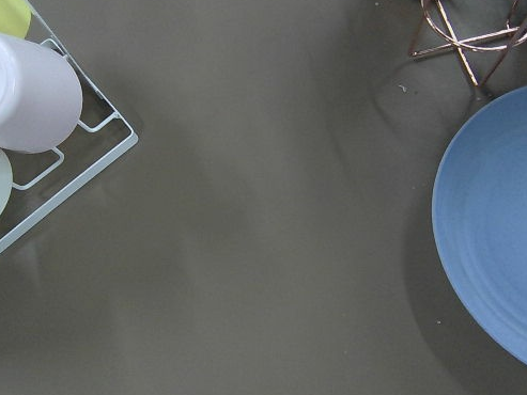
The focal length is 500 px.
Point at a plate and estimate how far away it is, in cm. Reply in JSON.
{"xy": [526, 242], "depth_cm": 36.7}
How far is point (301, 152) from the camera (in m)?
0.405
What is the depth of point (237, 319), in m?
0.369
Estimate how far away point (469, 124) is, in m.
0.372
